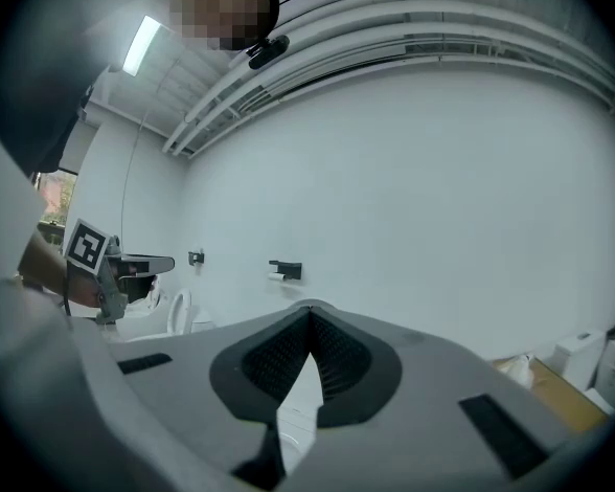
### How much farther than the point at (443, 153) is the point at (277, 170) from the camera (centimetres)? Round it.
53

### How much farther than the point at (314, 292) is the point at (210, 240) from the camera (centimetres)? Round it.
59

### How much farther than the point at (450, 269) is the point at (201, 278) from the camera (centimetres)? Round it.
93

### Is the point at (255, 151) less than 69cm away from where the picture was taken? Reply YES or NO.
NO

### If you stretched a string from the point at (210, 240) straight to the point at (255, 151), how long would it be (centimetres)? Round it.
99

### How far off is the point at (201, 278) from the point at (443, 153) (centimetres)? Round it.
223

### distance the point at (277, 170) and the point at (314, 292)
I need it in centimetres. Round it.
92

